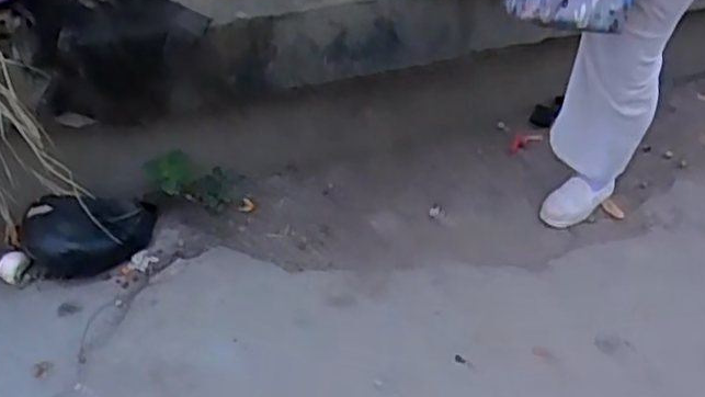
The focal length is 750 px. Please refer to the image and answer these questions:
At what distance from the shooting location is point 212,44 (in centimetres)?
143.9

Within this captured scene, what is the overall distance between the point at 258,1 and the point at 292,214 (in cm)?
46.6

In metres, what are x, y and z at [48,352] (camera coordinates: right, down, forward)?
(-0.580, 0.294, 1.431)

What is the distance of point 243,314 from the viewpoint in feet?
4.921

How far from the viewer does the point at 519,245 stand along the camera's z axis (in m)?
1.645

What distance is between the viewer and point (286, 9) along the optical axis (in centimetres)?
147.7

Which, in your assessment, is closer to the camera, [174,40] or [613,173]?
[174,40]

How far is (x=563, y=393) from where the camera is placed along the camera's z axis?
4.704 feet

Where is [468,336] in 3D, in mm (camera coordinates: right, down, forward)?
(233, 276, 1498)

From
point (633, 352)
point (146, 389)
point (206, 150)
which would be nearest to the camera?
point (146, 389)

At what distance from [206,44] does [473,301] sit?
74.2 cm

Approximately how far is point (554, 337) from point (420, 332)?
27.1 centimetres

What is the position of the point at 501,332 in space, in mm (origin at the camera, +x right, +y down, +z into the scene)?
(300, 270, 1502)

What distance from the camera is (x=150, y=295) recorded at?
1515mm

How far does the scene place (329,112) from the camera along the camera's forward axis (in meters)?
1.686

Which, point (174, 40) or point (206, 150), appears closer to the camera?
point (174, 40)

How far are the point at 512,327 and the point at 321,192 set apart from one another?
0.532 metres

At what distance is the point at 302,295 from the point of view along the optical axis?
1.544 m

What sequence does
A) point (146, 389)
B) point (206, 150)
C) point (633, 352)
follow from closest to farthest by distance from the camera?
point (146, 389) < point (633, 352) < point (206, 150)

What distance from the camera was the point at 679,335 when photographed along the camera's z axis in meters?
1.531

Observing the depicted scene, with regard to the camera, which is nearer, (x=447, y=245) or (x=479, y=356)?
(x=479, y=356)

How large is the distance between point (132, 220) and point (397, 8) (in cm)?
70.5

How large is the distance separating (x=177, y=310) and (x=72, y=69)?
1.649 feet
